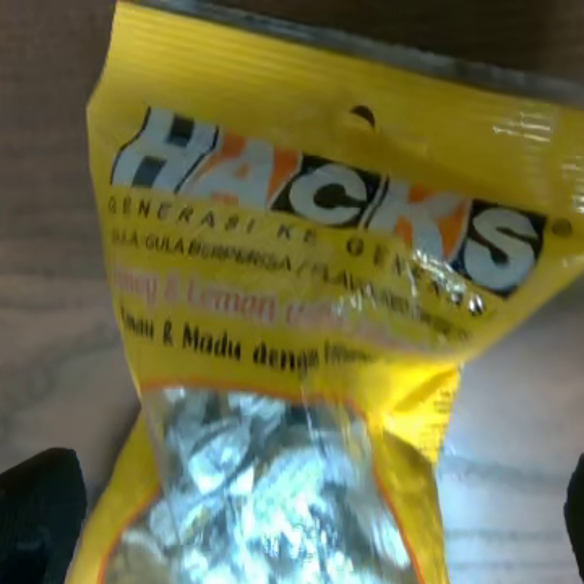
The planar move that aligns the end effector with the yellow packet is 9 mm right and 46 mm up.
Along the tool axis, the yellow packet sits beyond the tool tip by 26 mm.
